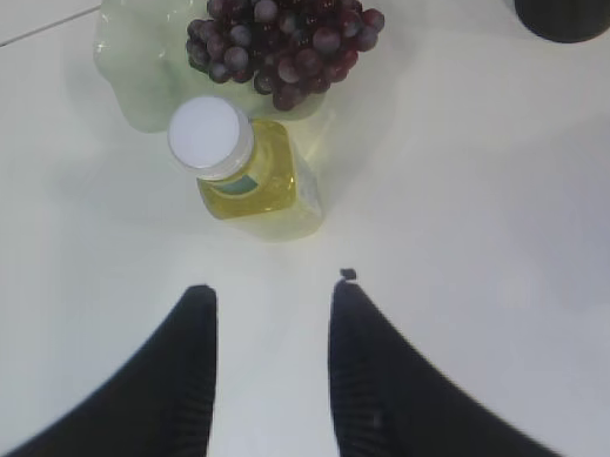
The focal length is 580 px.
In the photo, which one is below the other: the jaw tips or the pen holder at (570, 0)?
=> the jaw tips
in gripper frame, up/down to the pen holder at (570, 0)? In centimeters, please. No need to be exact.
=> 4 centimetres up
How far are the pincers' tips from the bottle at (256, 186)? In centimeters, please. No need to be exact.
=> 21 centimetres
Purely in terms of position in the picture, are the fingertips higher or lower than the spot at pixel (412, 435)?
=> higher
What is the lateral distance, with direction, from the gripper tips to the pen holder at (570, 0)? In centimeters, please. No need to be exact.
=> 21 centimetres to the right
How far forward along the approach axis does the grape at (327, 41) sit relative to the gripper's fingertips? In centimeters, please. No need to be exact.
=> 30 centimetres
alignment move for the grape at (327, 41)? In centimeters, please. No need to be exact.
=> 4 centimetres to the right; 2 centimetres up
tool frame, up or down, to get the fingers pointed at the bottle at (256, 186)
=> down
